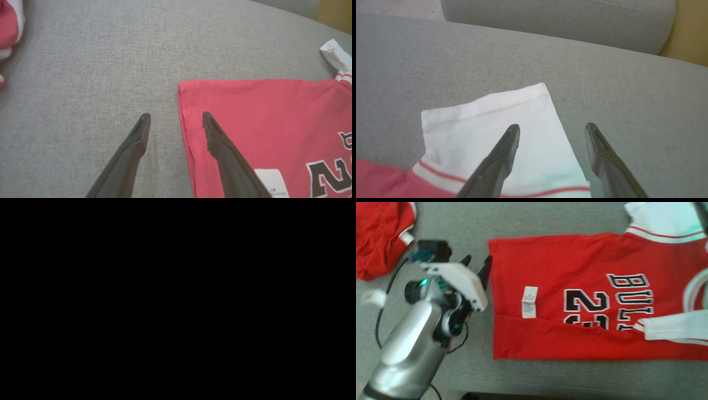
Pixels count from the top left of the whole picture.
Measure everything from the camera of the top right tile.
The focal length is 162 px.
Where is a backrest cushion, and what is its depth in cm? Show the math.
Pixel: (555, 13)
Edge pixels: (445, 18), (674, 18)
Apparent size = 674 - 445 = 229 px
Actual size ≈ 54.1 cm
Depth = focal length · actual size / apparent size = 162 · 54.1 / 229 = 38.3 cm
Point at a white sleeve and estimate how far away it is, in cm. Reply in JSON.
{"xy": [483, 122], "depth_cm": 17.3}
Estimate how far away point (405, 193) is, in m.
0.131
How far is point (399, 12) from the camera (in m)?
0.774
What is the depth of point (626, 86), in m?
0.202
